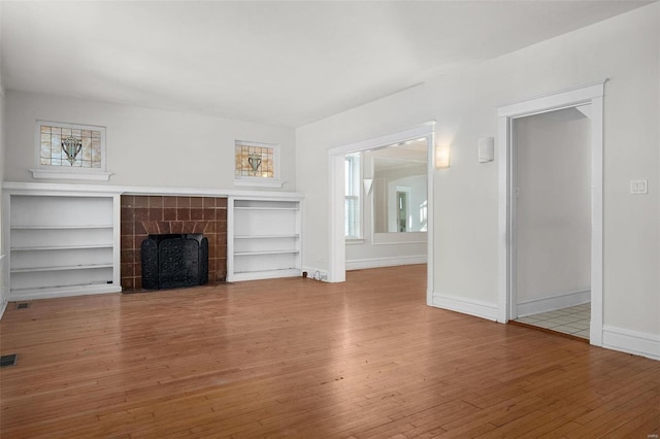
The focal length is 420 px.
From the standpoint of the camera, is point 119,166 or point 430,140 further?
point 119,166

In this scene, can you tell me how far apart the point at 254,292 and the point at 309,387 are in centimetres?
362

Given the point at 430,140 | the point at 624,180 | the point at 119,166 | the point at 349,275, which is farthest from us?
the point at 349,275

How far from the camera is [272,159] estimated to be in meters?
7.75

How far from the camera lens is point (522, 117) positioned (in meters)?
4.44

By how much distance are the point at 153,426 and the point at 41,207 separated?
16.1ft

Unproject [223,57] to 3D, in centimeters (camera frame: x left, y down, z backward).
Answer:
(113, -171, -438)

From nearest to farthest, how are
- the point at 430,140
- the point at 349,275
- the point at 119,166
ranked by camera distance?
the point at 430,140
the point at 119,166
the point at 349,275

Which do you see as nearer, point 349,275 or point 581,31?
point 581,31

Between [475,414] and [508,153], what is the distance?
9.40 ft

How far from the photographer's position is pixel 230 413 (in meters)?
2.29

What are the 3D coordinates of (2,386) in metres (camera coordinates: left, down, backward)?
(2.11, 1.08, -2.67)

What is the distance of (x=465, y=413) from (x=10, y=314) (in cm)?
499

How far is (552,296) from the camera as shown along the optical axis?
15.7 ft

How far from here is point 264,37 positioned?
3.89m

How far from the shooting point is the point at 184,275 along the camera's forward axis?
6.59 m

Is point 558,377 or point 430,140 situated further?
point 430,140

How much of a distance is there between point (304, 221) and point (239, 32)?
426 cm

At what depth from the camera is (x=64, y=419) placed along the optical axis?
2.23 m

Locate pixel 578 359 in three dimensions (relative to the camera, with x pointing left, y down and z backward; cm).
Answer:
(-191, 108, -319)

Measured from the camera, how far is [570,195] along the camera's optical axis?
496 cm

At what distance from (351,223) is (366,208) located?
18.6 inches

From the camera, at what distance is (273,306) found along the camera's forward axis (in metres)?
5.12
